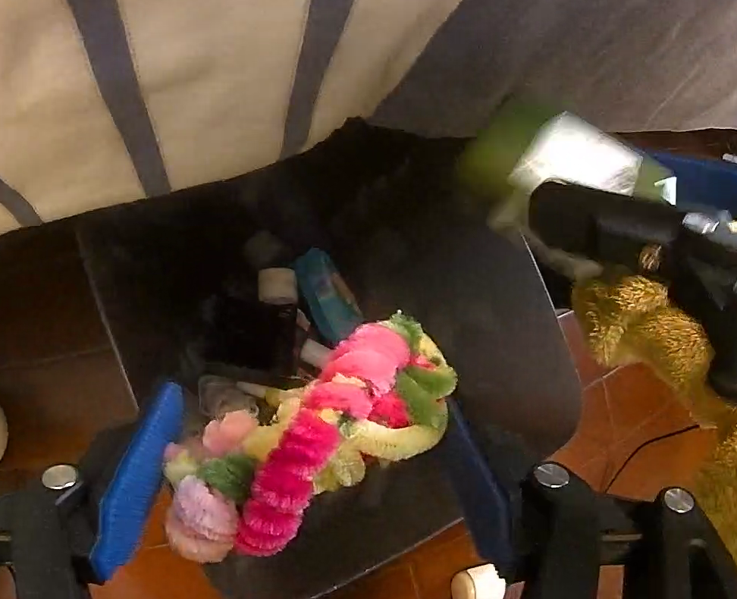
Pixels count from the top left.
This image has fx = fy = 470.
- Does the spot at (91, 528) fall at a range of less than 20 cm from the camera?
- yes
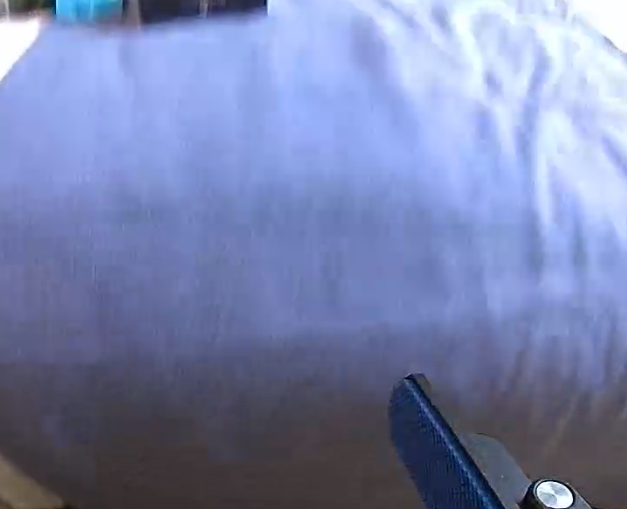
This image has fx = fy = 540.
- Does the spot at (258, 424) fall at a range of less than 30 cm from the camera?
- yes
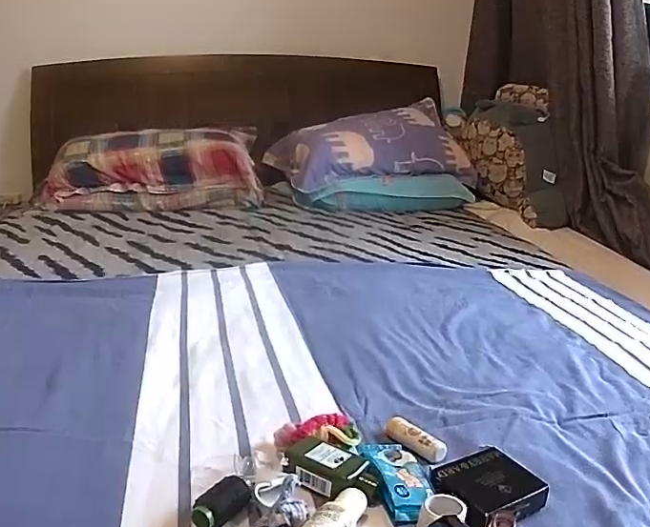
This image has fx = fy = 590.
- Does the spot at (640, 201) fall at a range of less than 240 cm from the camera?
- yes
